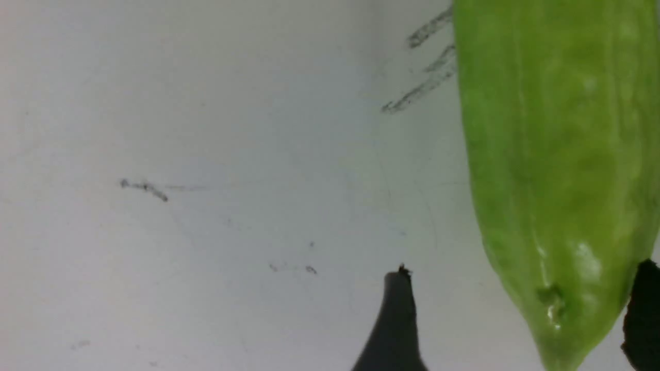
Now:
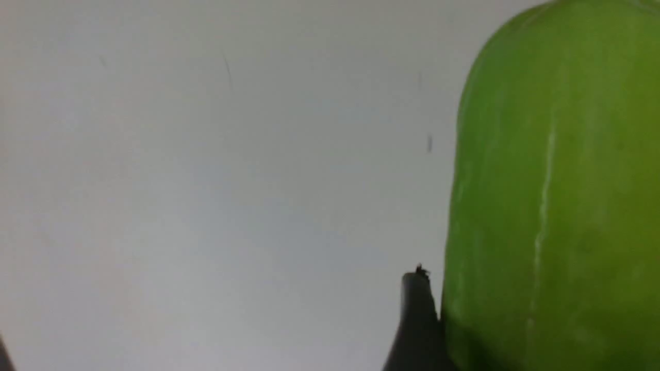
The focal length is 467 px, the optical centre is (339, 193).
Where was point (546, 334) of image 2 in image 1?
moved
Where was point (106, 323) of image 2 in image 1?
out of view
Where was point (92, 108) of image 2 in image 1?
out of view
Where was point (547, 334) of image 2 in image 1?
moved
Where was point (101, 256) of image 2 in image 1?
out of view
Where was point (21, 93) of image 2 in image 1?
out of view
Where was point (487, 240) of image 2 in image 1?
moved
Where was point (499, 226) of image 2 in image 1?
moved
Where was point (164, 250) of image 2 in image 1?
out of view
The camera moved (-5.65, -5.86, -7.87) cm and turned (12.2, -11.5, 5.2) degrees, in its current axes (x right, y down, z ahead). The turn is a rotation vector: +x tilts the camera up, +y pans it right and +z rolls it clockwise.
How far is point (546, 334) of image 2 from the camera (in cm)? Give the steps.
Match in image 1: it moved, so can't triangulate
Estimated depth ≈ 8.3 cm
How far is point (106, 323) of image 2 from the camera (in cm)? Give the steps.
Match in image 1: out of view, so can't triangulate
Estimated depth ≈ 28.2 cm
